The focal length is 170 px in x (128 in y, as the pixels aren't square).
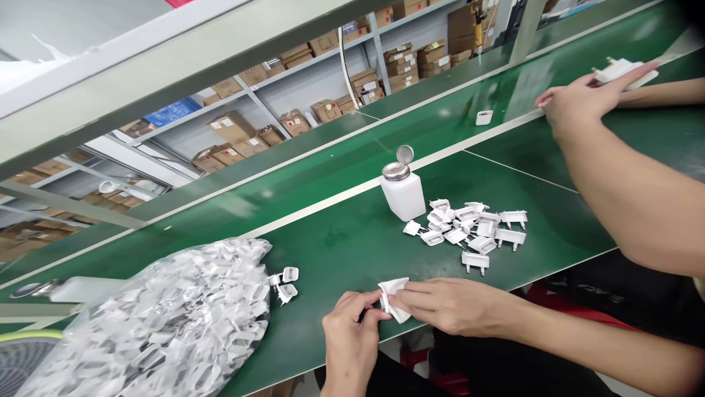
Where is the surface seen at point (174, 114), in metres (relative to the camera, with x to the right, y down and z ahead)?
(-2.407, -1.507, 2.291)

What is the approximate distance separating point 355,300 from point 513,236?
0.274 meters

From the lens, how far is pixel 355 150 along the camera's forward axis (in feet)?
2.253

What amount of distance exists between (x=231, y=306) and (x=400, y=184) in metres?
0.424

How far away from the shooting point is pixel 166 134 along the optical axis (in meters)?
3.124

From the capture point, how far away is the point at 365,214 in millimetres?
420

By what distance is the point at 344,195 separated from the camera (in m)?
0.498

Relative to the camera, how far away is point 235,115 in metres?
2.763

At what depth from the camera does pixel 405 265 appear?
0.315m

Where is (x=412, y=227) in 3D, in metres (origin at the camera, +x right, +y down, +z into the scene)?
(0.116, 0.075, 0.344)

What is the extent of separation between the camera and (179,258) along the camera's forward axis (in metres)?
0.400

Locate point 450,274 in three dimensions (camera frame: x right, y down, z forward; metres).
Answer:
(0.156, 0.159, 0.282)

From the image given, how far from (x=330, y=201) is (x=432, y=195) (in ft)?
0.873

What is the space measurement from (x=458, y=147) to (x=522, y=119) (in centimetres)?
19.9

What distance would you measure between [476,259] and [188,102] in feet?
11.676

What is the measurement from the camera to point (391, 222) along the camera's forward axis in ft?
1.258

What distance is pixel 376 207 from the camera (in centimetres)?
42.4
